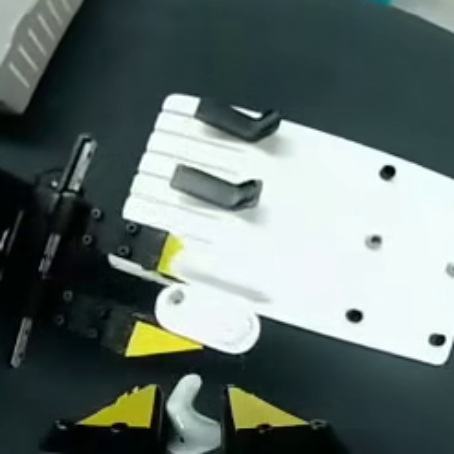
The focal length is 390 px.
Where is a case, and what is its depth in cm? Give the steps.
Pixel: (217, 322)
Edges: (157, 301), (257, 332)
Size in the image = √((257 − 157)² + (332 − 301)²) = 105 px
Real size ≈ 4.9 cm
Distance = focal length × real size ÷ size in the image = 390 × 4.9 ÷ 105 = 18.2 cm
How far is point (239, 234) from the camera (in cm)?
30.1
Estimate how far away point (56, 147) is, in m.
0.342
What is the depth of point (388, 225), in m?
0.287
